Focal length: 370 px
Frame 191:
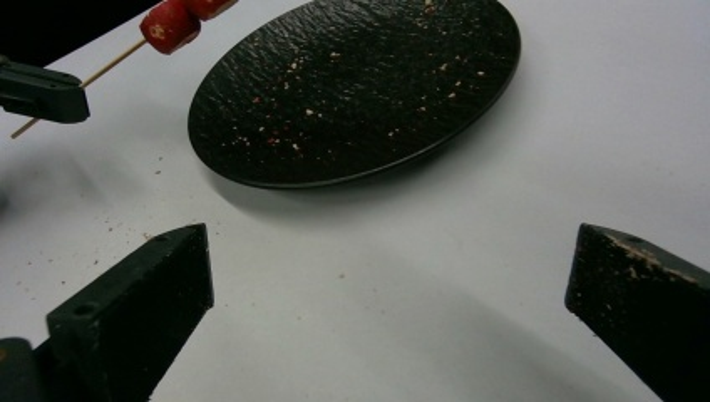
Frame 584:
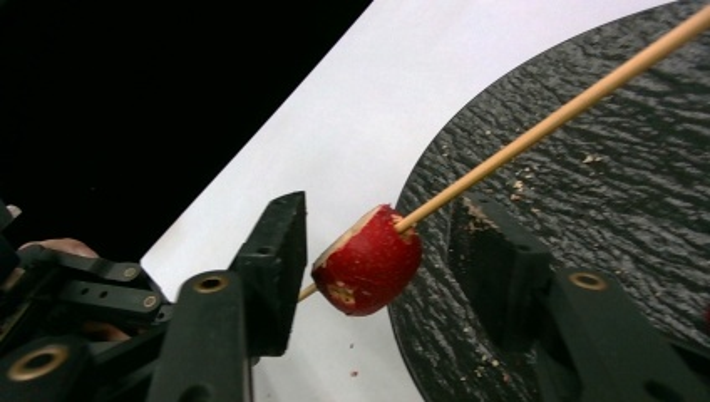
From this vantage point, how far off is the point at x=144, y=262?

approximately 465 millimeters

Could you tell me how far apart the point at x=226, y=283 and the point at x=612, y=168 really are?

approximately 156 millimeters

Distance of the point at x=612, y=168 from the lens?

approximately 149 millimeters

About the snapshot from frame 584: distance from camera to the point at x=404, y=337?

approximately 150 millimeters

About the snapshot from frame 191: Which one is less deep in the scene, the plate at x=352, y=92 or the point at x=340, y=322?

the point at x=340, y=322

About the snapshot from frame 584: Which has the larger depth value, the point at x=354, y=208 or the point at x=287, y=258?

the point at x=354, y=208

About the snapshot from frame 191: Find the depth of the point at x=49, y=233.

approximately 235 millimeters

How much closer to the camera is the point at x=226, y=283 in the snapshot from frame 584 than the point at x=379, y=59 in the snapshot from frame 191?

174 millimeters

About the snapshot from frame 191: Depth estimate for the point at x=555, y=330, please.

approximately 126 millimeters

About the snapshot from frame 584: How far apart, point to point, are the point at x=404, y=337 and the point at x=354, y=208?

approximately 121 millimeters

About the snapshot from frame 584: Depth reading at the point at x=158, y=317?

approximately 170 millimeters

